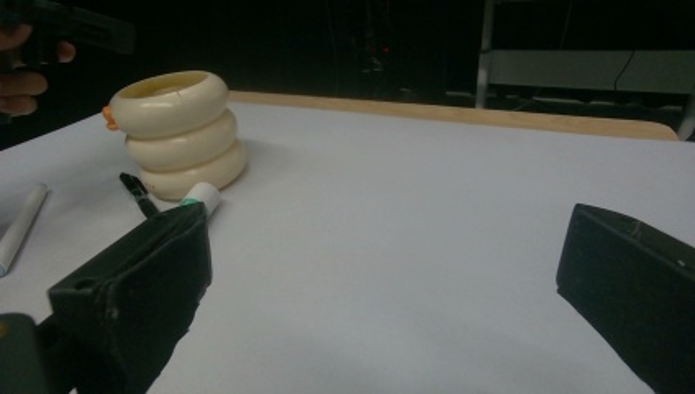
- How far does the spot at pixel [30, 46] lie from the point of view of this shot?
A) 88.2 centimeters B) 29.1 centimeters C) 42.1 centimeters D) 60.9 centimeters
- B
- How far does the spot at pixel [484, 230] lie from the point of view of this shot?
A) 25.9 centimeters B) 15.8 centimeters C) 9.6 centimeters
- A
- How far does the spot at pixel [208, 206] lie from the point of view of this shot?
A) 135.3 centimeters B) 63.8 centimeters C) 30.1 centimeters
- C
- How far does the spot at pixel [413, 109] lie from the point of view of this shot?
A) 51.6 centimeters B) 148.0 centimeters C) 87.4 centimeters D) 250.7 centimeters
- A
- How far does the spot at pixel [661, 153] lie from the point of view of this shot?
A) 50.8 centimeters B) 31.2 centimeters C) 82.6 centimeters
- B
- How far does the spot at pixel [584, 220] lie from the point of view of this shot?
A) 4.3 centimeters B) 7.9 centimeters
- B
